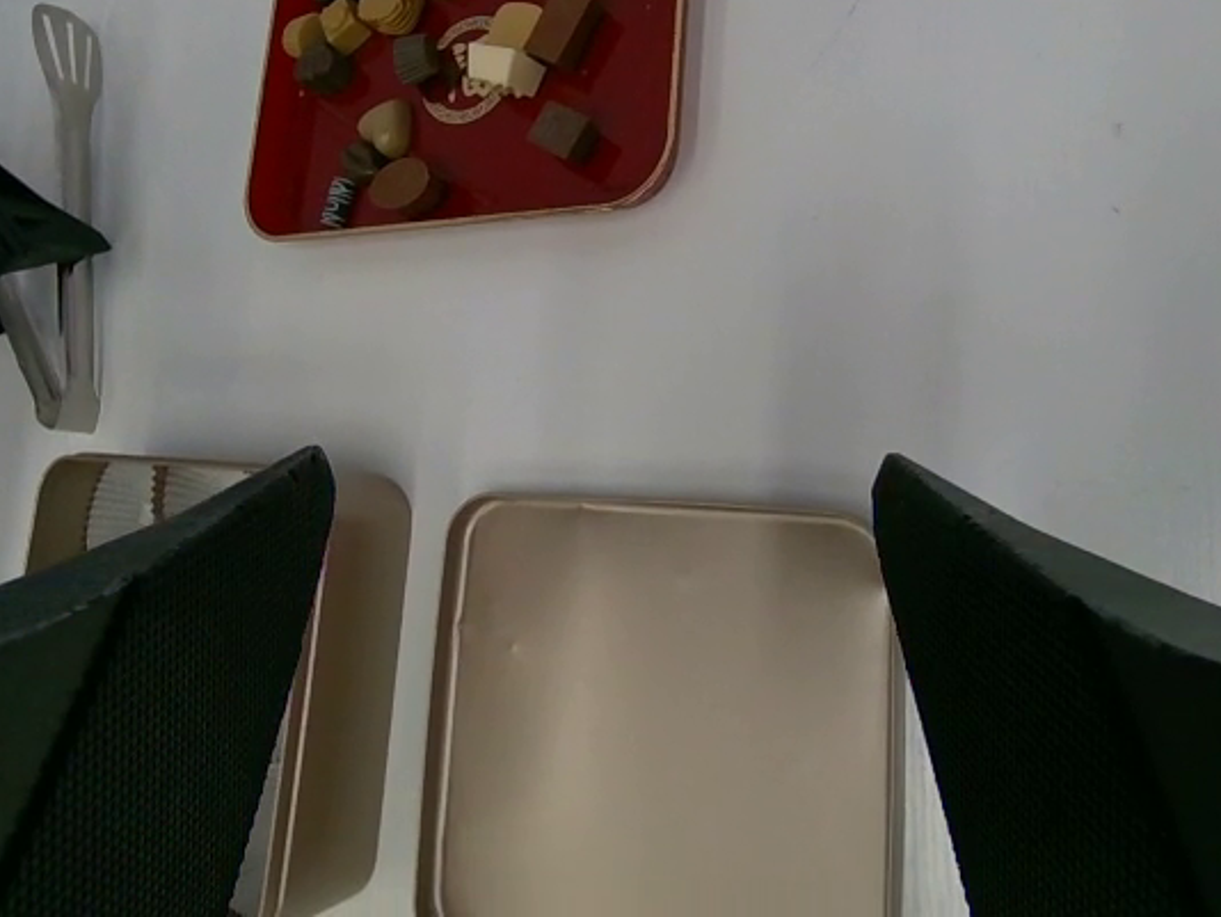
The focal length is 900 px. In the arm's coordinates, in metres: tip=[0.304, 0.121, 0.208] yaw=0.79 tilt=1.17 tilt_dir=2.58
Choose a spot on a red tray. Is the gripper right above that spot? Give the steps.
Red tray: pixel (625, 49)
Spot straight below the gripper: (856, 536)
Gap right in the image ≈ -0.087 m
Gap up in the image ≈ 0.213 m
Image right, in the arm's axes = (cos(yaw), sin(yaw)) = (cos(0.79), sin(0.79)) = (0.704, 0.710)
Image up, in the arm's axes = (-sin(yaw), cos(yaw)) = (-0.710, 0.704)
Move = gap right × image right + gap up × image up = -0.087 × (0.704, 0.710) + 0.213 × (-0.710, 0.704) = (-0.212, 0.088) m
Goal = tip + move = (0.304, 0.121) + (-0.212, 0.088) = (0.092, 0.209) m
Distance to move = √((-0.212)² + 0.088²) = 0.230 m
Lined up (within 0.02 m)? 0.230 ≥ 0.02, so no
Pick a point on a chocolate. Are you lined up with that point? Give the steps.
Chocolate: pixel (488, 49)
Spot straight below the gripper: (856, 536)
Gap right in the image ≈ -0.142 m
Gap up in the image ≈ 0.213 m
Image right, in the arm's axes = (cos(yaw), sin(yaw)) = (cos(0.79), sin(0.79)) = (0.704, 0.710)
Image up, in the arm's axes = (-sin(yaw), cos(yaw)) = (-0.710, 0.704)
Move = gap right × image right + gap up × image up = -0.142 × (0.704, 0.710) + 0.213 × (-0.710, 0.704) = (-0.251, 0.049) m
Goal = tip + move = (0.304, 0.121) + (-0.251, 0.049) = (0.053, 0.170) m
Distance to move = √((-0.251)² + 0.049²) = 0.256 m
Lined up (within 0.02 m)? 0.256 ≥ 0.02, so no
